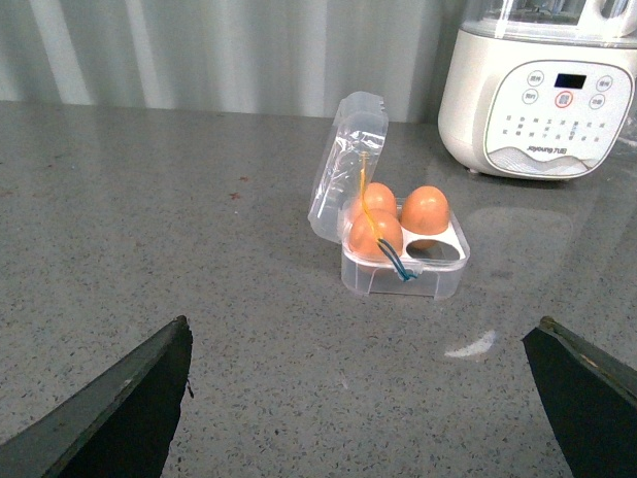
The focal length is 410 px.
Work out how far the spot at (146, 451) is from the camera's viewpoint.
Approximately 7.9 cm.
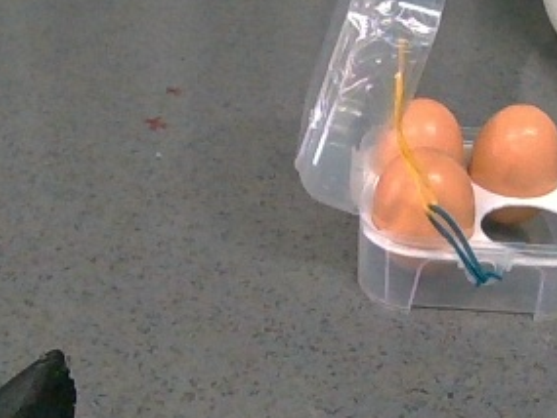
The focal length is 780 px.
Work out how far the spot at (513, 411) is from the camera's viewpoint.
Approximately 27.4 cm.
